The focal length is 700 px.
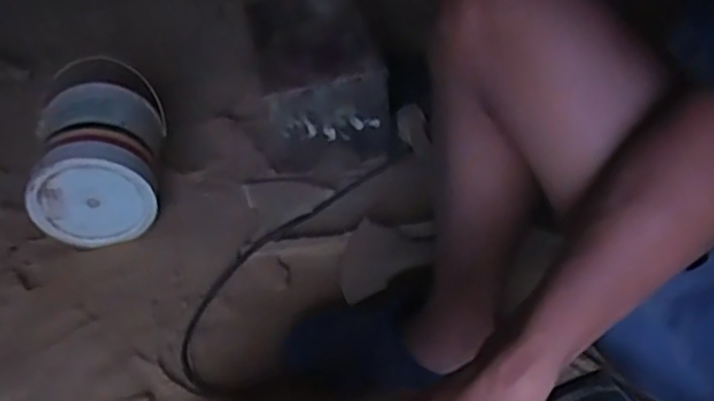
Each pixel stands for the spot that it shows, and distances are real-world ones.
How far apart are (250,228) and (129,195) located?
18.4cm

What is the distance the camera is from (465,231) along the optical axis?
2.048ft

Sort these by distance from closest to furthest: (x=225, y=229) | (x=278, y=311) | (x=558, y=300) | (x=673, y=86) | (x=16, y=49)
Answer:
1. (x=558, y=300)
2. (x=673, y=86)
3. (x=278, y=311)
4. (x=225, y=229)
5. (x=16, y=49)

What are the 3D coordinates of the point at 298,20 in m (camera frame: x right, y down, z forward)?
(-0.102, -0.317, 1.238)

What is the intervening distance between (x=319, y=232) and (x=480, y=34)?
594 millimetres

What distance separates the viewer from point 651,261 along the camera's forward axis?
41.1 centimetres

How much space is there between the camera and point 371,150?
1.17 m

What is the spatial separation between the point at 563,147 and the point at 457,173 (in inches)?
4.83

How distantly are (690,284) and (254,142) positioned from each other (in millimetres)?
899

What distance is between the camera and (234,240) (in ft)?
3.48

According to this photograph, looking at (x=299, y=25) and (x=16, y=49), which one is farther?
(x=16, y=49)

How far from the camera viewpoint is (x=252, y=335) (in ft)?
3.03

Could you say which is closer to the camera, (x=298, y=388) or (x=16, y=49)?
(x=298, y=388)

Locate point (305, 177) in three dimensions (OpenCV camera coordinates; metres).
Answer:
(-0.086, -0.038, 1.170)

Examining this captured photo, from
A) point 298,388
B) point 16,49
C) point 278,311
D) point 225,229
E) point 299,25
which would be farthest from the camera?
point 16,49

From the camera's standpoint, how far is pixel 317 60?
111.1cm

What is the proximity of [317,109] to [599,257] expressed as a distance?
729 mm

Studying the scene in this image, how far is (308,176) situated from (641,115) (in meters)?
0.75

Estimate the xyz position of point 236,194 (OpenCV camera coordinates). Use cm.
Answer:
(-19.4, -1.0, 113.7)

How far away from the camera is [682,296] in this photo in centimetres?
46.3

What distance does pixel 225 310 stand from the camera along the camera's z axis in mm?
960

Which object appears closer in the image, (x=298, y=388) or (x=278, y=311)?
(x=298, y=388)

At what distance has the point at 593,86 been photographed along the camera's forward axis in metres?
0.48
